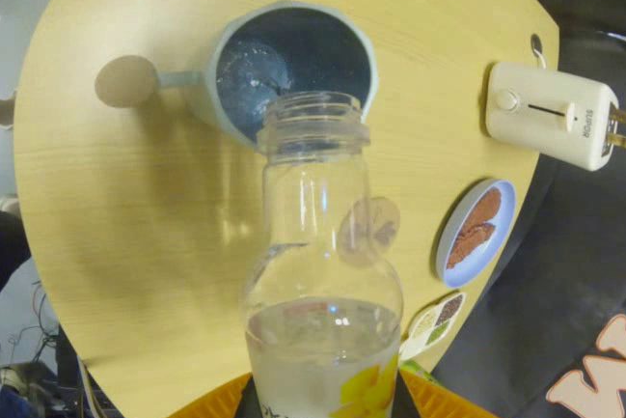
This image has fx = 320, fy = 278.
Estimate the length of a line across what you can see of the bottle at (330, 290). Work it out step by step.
Real span: about 5.3 cm
Opposite edges: (246, 283), (401, 296)
Span in pixels = sqrt((401 - 246)^2 + (296 - 283)^2) = 156 px
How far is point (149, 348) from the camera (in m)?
0.276
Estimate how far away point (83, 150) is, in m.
0.157
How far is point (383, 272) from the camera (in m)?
0.106
